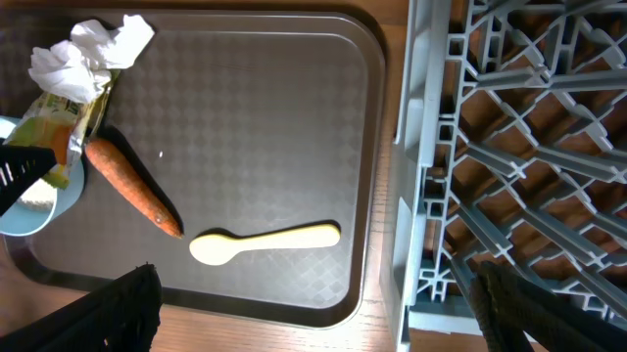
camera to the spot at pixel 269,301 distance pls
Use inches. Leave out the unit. 13.5
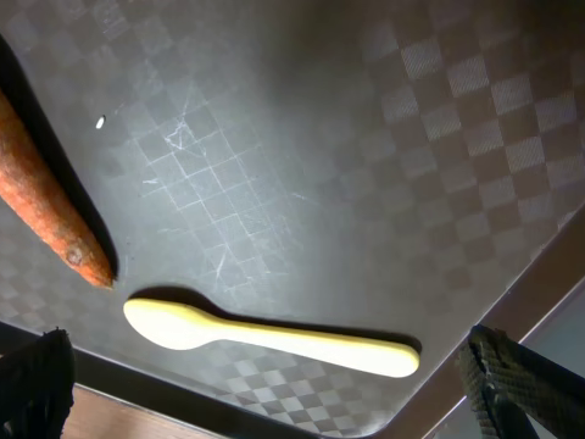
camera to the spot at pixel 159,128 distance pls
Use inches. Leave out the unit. 6.5
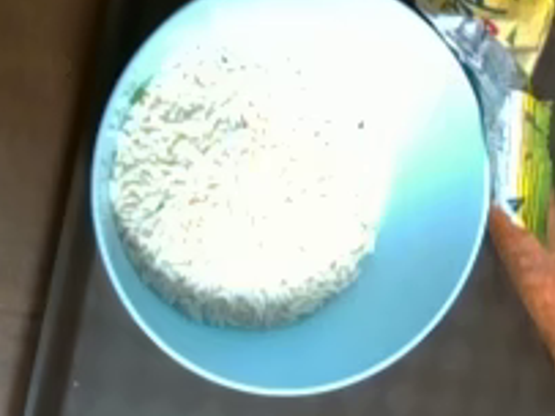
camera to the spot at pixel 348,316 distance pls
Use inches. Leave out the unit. 11.3
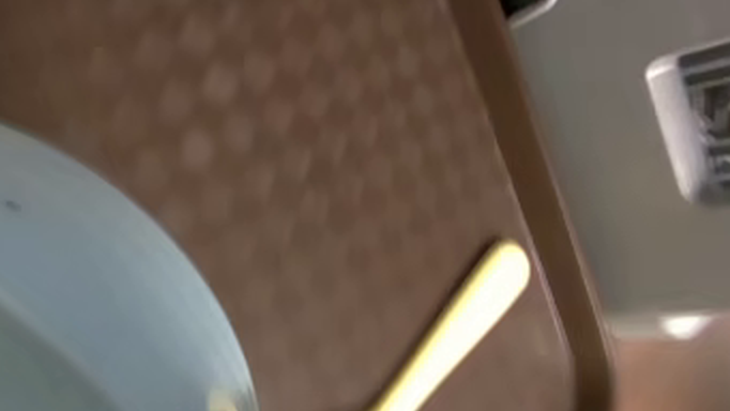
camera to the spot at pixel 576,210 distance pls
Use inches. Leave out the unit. 13.4
